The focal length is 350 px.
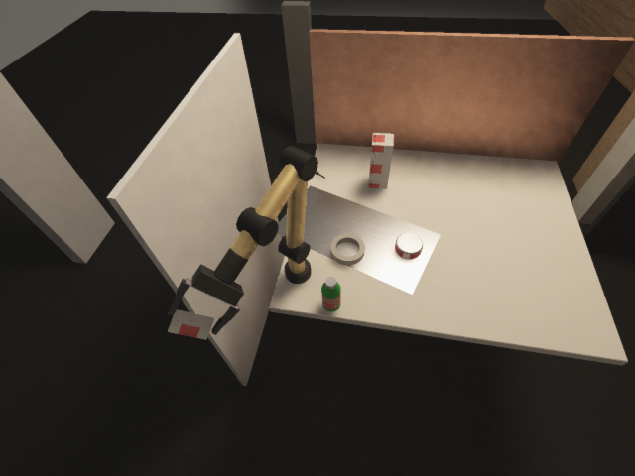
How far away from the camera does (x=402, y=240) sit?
1.113 meters

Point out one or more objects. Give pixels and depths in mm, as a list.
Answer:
- box [380, 160]: 1209 mm
- card [190, 324]: 771 mm
- can [409, 246]: 1097 mm

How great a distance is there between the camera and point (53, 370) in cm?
186.7

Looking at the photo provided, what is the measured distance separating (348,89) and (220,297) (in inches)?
36.32

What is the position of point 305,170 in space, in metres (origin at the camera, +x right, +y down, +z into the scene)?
(-0.028, -0.152, 0.785)

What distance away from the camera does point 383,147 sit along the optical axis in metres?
1.166

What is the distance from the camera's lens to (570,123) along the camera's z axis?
1239 millimetres

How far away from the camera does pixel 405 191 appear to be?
1.297 metres

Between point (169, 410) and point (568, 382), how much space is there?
1.952 m

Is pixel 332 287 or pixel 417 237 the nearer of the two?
pixel 332 287

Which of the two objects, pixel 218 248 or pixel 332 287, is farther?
pixel 218 248

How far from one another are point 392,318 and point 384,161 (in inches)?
21.30

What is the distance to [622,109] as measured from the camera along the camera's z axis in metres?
2.116

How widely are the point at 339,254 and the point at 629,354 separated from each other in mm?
1741

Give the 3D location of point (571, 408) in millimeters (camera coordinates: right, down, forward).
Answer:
(1190, 795, 1640)

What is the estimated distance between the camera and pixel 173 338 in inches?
76.64

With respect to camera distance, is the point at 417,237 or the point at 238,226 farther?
the point at 417,237

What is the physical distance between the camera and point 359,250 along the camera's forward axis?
1.110 m
